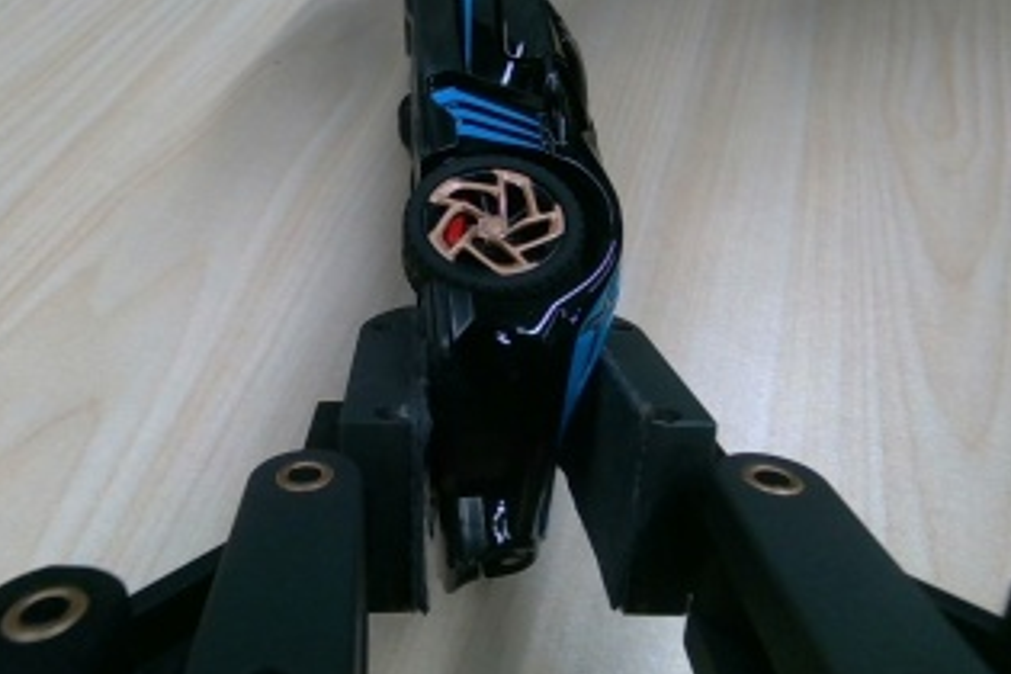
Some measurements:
| width across the wheel at pixel column 492, row 213 | 21 mm |
